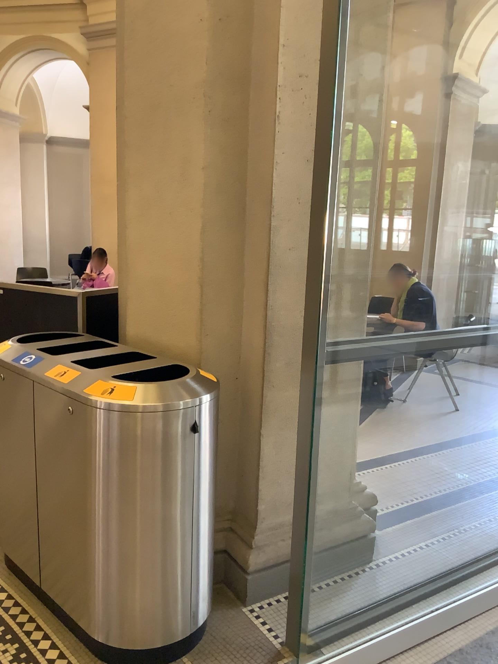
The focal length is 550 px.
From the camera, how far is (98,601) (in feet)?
6.24

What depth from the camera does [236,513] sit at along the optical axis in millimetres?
2447

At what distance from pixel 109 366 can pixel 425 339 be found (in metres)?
1.22

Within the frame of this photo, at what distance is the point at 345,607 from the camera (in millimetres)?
2309

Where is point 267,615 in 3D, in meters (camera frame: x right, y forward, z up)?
(0.07, 2.24, -1.15)

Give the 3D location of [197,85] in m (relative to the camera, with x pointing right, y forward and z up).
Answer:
(-0.20, 2.14, 0.95)

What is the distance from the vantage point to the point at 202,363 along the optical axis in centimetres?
233

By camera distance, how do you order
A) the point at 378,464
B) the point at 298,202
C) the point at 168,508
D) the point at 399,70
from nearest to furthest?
the point at 168,508
the point at 298,202
the point at 399,70
the point at 378,464

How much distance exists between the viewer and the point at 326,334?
2320 mm

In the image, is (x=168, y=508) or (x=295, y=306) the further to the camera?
(x=295, y=306)

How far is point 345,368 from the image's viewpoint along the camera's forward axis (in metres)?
2.49

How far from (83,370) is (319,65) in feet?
4.28

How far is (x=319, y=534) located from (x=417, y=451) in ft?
5.63

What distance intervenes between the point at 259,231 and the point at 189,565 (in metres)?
1.27

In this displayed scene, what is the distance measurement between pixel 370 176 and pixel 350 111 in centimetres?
31

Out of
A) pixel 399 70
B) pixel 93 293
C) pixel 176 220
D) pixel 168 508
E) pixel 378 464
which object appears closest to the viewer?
pixel 168 508

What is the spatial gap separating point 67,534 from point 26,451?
38 cm

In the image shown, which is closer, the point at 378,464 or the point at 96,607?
the point at 96,607

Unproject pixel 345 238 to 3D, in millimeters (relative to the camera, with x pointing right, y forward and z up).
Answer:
(404, 2357, 389)

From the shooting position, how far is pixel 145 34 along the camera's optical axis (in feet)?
7.63

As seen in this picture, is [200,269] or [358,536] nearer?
[200,269]

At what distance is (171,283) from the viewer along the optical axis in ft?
7.85

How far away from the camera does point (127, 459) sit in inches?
70.4
